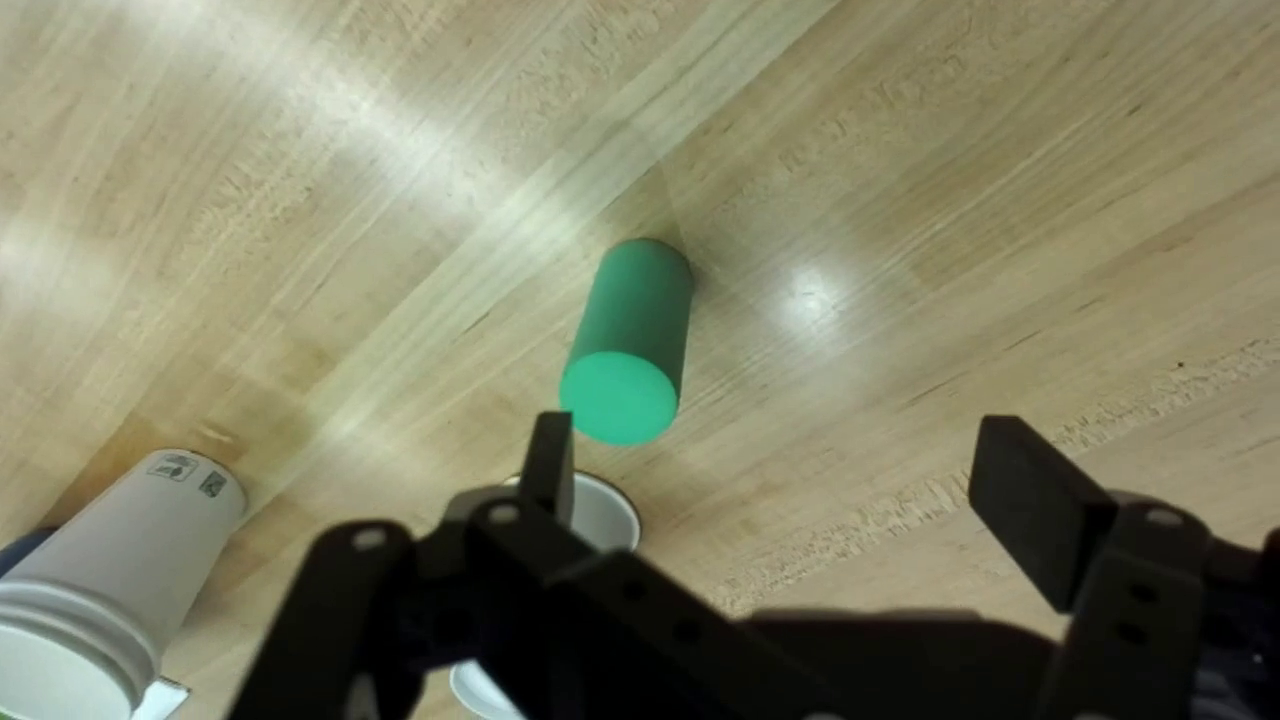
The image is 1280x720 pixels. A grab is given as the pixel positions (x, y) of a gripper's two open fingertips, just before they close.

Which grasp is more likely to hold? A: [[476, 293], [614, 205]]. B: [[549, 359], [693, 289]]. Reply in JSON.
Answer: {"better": "B", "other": "misses"}

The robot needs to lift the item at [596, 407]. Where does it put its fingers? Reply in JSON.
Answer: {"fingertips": [[544, 324], [717, 366]]}

